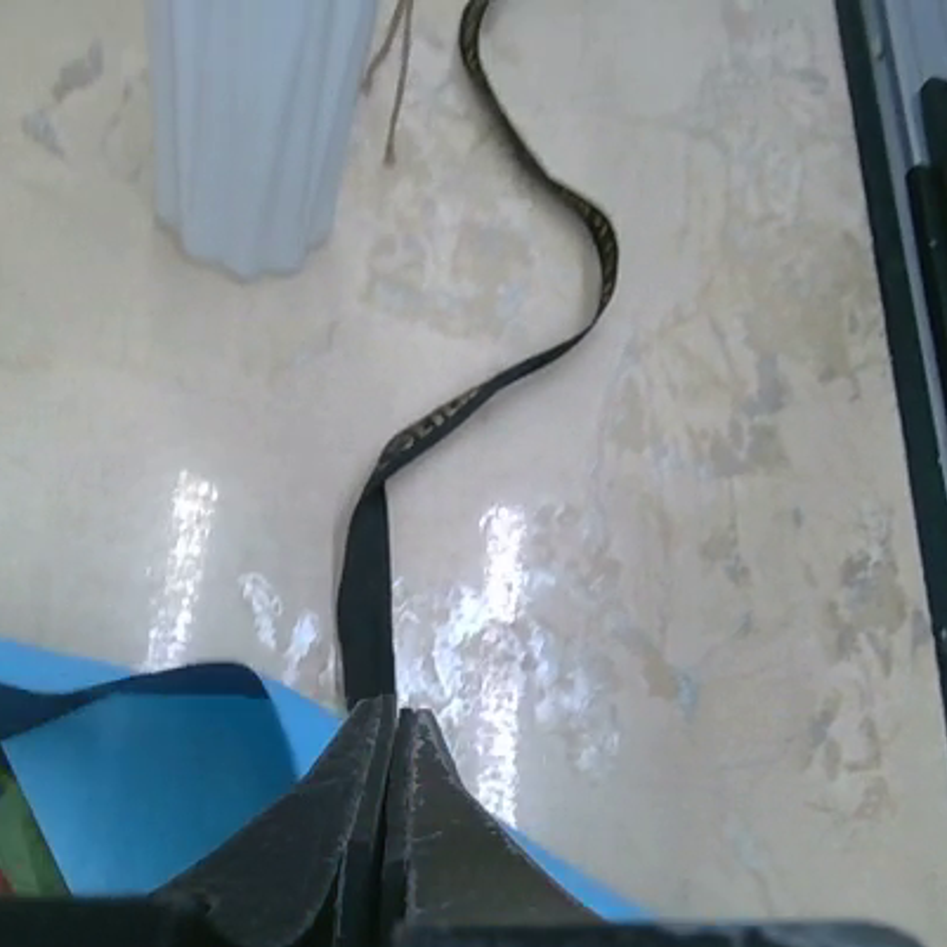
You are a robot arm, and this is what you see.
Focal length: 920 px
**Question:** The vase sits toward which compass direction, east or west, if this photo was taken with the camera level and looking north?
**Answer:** west

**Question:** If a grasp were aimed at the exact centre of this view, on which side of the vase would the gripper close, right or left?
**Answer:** right

